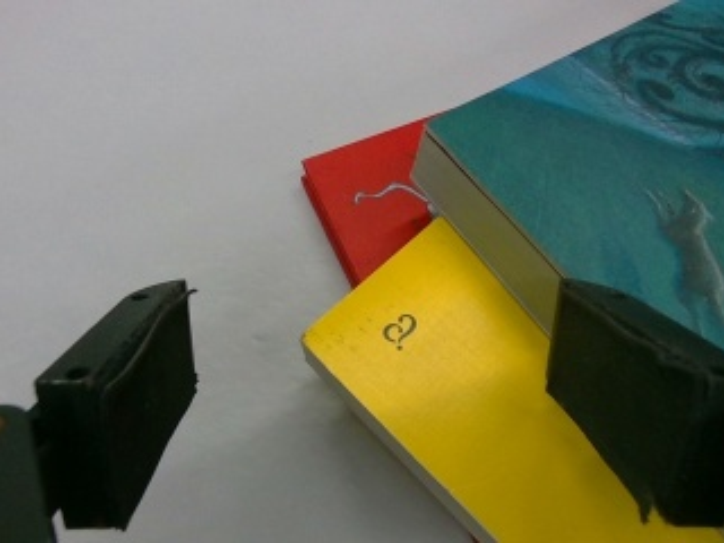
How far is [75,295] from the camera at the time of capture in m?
0.16

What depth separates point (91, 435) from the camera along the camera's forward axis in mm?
61

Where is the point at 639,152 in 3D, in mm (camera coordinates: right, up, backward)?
(72, 31, -132)

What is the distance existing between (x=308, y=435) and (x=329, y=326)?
0.121ft

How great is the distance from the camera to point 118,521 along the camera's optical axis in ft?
0.21

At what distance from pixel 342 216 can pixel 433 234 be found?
37 mm

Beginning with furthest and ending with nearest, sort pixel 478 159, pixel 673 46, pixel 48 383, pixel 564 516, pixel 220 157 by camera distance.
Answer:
pixel 220 157 > pixel 673 46 > pixel 478 159 > pixel 564 516 > pixel 48 383

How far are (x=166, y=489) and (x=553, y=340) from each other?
0.348 ft

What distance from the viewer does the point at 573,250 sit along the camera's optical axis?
11.5cm

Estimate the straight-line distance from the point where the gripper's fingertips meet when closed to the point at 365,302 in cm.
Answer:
0.8

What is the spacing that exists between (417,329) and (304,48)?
158 mm

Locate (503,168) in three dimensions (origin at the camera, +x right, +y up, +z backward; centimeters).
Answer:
(3.5, 2.6, -12.5)

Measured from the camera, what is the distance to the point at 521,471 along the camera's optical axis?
0.344 feet

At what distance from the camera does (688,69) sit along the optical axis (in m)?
0.15

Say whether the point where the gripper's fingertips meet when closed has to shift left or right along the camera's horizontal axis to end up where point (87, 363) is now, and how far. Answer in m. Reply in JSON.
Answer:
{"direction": "left", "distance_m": 0.040}

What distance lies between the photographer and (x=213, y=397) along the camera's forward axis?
0.464 ft

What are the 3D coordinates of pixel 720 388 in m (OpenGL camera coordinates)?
(0.042, -0.014, -0.060)

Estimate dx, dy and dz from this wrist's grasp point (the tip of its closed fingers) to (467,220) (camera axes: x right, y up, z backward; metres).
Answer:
(0.024, 0.021, -0.015)

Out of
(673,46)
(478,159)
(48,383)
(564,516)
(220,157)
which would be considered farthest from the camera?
(220,157)

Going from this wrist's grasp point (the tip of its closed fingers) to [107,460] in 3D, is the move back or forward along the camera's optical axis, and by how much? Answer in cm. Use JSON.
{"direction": "back", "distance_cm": 5.1}

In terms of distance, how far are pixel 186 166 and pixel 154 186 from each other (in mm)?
14

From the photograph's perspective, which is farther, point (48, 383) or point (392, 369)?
point (392, 369)

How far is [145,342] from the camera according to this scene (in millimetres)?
74

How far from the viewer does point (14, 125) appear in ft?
0.67

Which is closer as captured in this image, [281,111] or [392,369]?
[392,369]

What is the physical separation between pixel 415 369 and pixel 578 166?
0.219 ft
